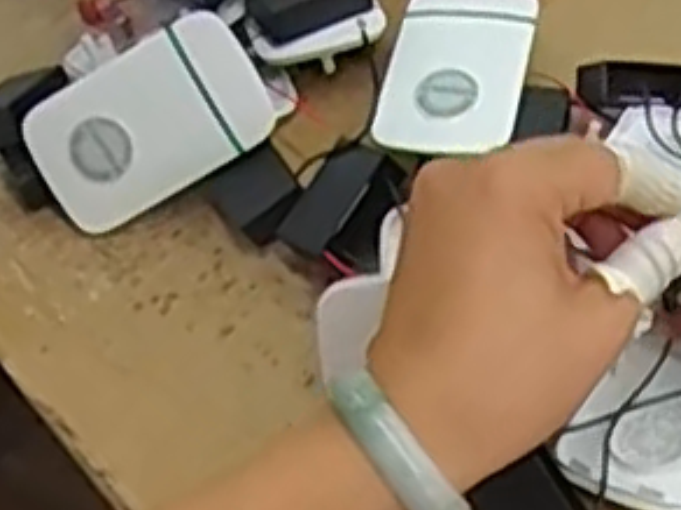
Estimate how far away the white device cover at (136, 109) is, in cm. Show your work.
Edge pixels: (45, 183), (253, 62)
Physical span ≈ 9.8 cm
Apparent span = √((253 − 45)² + (183 − 62)²) = 241 px
Focal length ≈ 1320 px
Distance = focal length × physical span / apparent span = 1320 × 9.8 / 241 = 53.7 cm
